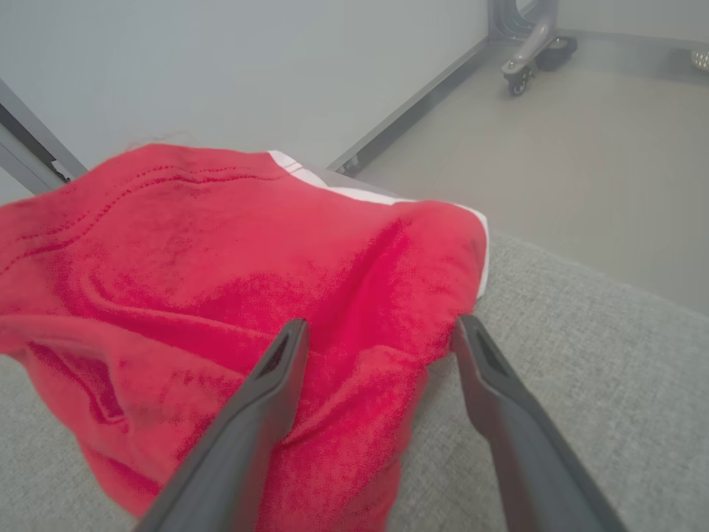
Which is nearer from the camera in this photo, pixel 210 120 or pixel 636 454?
pixel 636 454

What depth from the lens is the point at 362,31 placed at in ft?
2.133

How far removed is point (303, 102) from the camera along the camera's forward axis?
63.6 centimetres

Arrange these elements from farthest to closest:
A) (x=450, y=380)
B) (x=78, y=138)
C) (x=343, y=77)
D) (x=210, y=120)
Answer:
(x=343, y=77), (x=210, y=120), (x=78, y=138), (x=450, y=380)

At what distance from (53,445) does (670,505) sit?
0.655 feet

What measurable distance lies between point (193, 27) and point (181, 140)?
5.53 inches

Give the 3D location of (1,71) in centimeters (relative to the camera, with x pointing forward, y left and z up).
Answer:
(39.9, 37.0, 20.4)

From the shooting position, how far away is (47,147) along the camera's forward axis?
44.9cm

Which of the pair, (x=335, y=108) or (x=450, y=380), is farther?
(x=335, y=108)

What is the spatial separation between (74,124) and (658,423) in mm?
592

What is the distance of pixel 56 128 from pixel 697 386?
0.598 metres

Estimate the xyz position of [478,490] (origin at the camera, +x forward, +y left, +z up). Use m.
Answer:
(0.084, -0.031, -0.056)

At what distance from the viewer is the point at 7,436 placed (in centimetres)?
14.9

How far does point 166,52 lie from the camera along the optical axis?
0.487 m

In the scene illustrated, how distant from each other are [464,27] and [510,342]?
891 mm

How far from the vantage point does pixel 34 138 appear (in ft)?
1.437

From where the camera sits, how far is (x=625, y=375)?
0.300 ft

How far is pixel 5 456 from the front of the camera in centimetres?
14.2

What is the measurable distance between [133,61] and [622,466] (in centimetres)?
59.2

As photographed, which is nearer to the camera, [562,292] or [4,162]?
[562,292]

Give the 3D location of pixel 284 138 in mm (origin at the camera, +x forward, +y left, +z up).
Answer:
(645, 118, 215)

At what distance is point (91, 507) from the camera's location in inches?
4.54

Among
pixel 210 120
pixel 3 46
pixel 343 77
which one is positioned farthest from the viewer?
pixel 343 77
